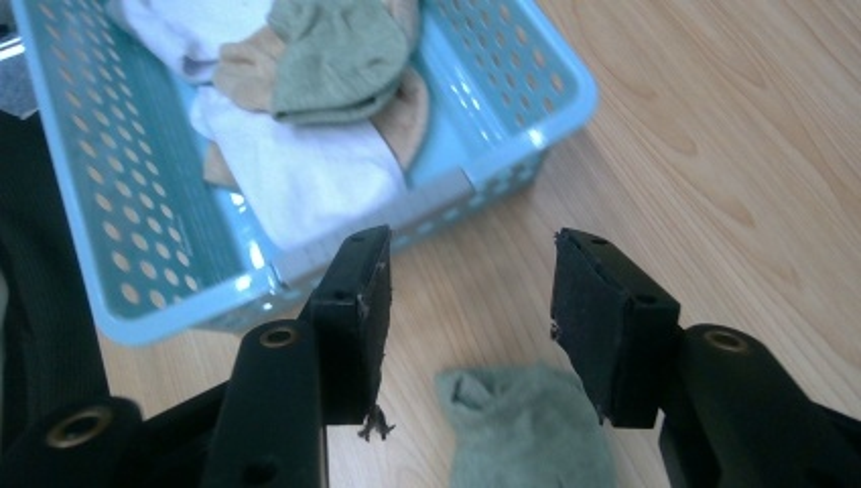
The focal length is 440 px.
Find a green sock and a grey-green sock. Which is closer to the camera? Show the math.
Green sock: pixel (342, 64), depth ≈ 23.8 cm
Grey-green sock: pixel (520, 415), depth ≈ 19.2 cm
Depths: 19.2 < 23.8
Answer: grey-green sock
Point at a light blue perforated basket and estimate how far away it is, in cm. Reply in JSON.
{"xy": [183, 265], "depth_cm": 22.6}
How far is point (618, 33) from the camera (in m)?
0.28
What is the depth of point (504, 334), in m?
0.23
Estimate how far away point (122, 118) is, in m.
0.24
